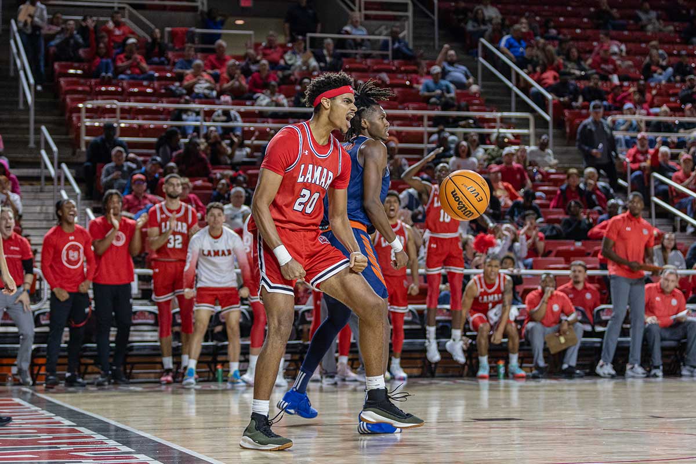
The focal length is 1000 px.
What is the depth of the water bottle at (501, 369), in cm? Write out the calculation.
Edge pixels: (501, 359), (501, 379)
Physical size ≈ 23.4 cm
Size in the image = 379 - 359 = 20 px
Depth = focal length * physical size / size in the image = 1000 * 23.4 / 20 = 1170.0 cm
